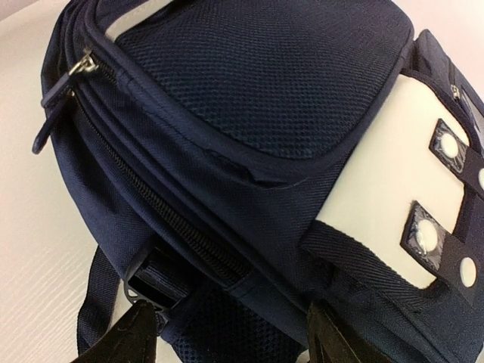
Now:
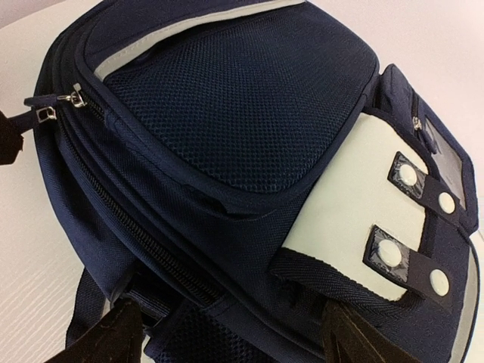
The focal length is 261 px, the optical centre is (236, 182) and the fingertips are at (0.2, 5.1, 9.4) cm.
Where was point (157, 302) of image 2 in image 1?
[176, 281]
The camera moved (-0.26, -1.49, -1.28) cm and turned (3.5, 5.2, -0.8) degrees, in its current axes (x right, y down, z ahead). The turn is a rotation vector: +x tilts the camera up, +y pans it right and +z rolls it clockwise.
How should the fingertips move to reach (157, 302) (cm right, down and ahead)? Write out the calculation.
Same point in image 1: (176, 281)
Lens distortion: too large to triangulate
Depth ≈ 12.0 cm
Right of the camera ≈ -4.0 cm
Down from the camera ≈ 6.2 cm
From the fingertips = (right, down, depth) - fingertips = (-4.0, 6.2, 12.0) - (0.2, 5.1, 9.4) = (-4.2, 1.1, 2.6) cm
Would the fingertips close on that exact spot? no
